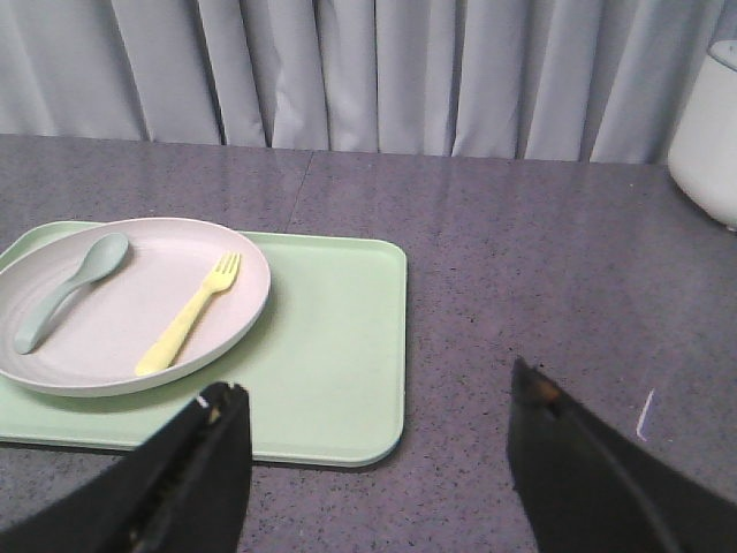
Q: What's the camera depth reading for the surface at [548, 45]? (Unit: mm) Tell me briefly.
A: Looks like 695 millimetres.
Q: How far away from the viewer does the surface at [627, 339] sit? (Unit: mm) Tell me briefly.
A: About 475 millimetres.
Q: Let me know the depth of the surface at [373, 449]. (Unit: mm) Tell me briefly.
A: Close to 369 millimetres.
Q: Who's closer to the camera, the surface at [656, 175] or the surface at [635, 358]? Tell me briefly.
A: The surface at [635, 358], it seems.
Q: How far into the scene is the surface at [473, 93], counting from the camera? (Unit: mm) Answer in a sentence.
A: I'd estimate 736 millimetres.
